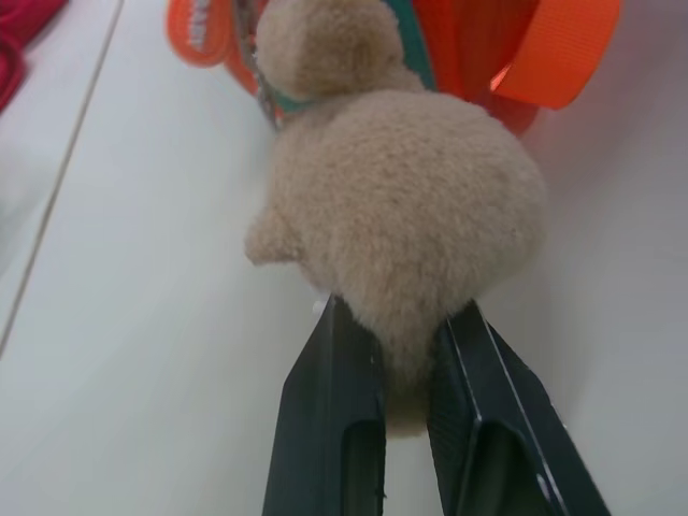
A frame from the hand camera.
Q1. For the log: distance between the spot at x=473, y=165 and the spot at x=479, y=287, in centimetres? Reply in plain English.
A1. The distance separating the spot at x=473, y=165 and the spot at x=479, y=287 is roughly 2.1 cm.

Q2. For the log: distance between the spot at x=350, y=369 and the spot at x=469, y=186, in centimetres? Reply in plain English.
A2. The distance separating the spot at x=350, y=369 and the spot at x=469, y=186 is roughly 3.5 cm.

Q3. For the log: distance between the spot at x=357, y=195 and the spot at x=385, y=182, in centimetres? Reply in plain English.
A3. The distance separating the spot at x=357, y=195 and the spot at x=385, y=182 is roughly 0.5 cm.

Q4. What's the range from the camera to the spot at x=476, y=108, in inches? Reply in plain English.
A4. The spot at x=476, y=108 lies at roughly 3.2 in from the camera.

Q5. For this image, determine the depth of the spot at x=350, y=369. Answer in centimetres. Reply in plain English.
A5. Seen from the camera, the spot at x=350, y=369 lies at a depth of 6.1 cm.

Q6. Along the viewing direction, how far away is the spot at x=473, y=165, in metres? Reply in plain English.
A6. The spot at x=473, y=165 has a depth from the camera of 0.071 m.

